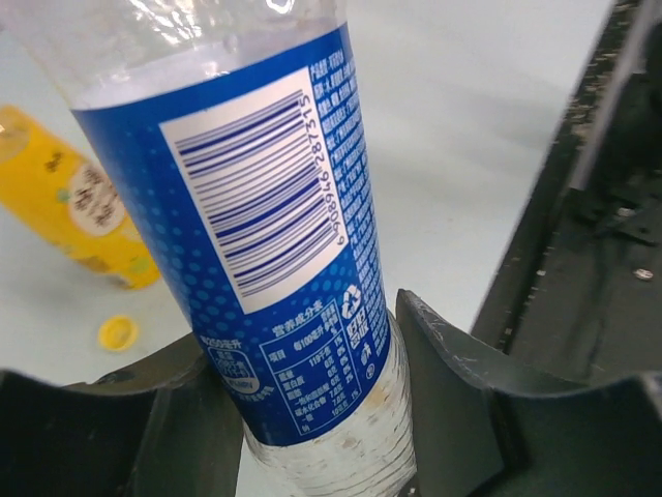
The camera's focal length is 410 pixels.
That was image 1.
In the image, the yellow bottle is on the left.
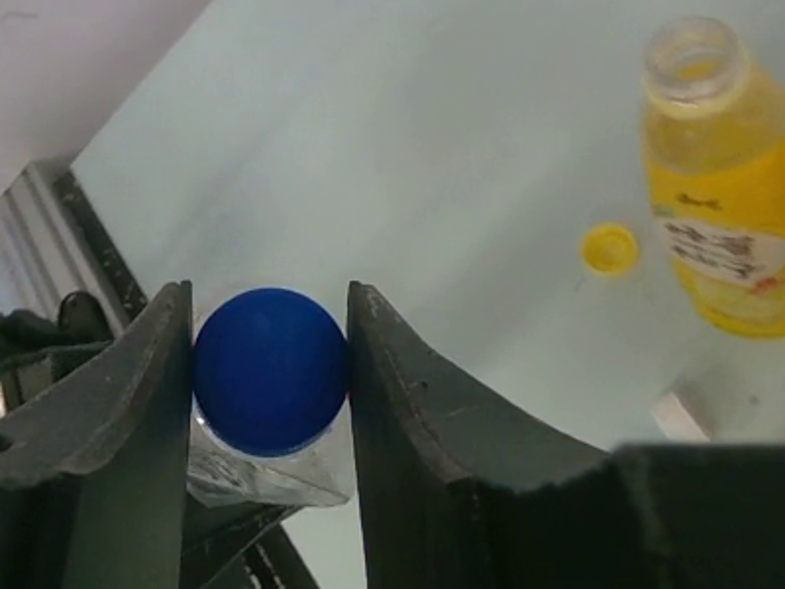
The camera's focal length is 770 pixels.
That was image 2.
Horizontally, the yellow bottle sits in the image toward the right.
